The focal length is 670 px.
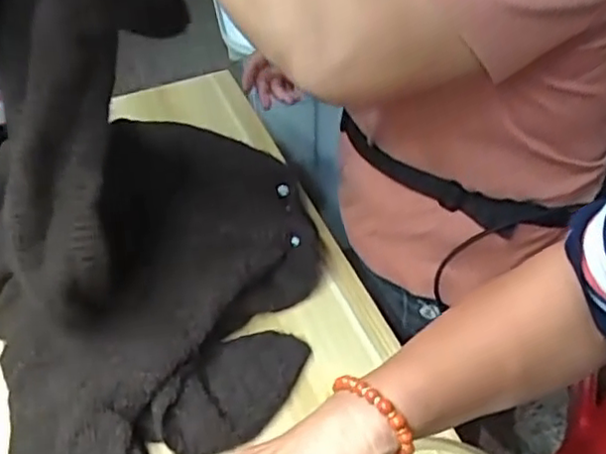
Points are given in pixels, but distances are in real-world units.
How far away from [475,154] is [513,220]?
0.077 m

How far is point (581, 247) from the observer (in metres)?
0.403

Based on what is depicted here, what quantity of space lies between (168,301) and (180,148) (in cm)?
27.5

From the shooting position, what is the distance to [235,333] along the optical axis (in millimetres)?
735

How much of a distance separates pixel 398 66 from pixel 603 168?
0.325 m

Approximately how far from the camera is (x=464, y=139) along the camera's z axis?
0.614 metres

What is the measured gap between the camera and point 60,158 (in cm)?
58.1

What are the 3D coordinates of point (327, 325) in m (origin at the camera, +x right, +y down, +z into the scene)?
(0.028, 0.113, 0.777)

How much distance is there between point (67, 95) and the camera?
54.2 cm

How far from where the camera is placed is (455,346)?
386mm

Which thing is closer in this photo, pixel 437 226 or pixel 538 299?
pixel 538 299

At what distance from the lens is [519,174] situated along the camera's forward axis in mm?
644

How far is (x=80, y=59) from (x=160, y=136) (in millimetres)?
370

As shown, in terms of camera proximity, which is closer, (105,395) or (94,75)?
(94,75)

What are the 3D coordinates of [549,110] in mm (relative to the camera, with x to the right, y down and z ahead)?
(205, -97, 564)

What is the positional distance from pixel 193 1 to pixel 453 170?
0.286m

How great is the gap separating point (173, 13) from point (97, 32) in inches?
2.64

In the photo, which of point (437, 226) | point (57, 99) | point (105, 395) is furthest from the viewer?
point (437, 226)

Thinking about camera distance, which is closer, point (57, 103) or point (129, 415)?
point (57, 103)

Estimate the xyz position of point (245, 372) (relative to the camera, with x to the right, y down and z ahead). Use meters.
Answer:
(-0.058, 0.146, 0.676)

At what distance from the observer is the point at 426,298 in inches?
29.51

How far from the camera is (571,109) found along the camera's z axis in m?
0.575

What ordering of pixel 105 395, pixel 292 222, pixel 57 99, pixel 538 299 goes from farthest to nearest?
pixel 292 222 → pixel 105 395 → pixel 57 99 → pixel 538 299
